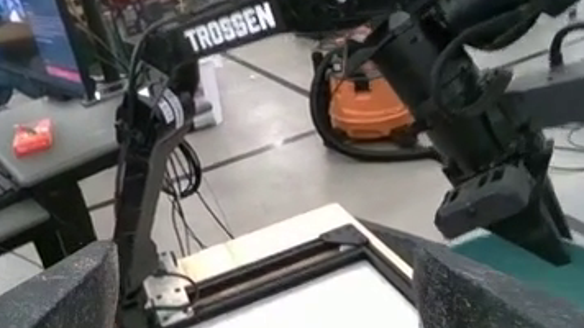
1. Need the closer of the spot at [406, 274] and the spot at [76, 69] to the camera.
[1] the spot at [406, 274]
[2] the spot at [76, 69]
1
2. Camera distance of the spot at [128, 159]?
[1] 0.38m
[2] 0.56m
2
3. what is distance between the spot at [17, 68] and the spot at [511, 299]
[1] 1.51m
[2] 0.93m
1
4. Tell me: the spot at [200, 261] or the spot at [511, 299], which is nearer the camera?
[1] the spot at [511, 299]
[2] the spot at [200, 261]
1
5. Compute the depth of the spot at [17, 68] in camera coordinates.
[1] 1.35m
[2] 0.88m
1
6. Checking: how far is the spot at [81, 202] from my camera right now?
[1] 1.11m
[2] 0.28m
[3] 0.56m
1
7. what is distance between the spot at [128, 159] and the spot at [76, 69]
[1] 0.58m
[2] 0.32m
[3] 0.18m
1
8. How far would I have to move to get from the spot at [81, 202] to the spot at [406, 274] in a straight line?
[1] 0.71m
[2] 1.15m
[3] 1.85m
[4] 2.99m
1
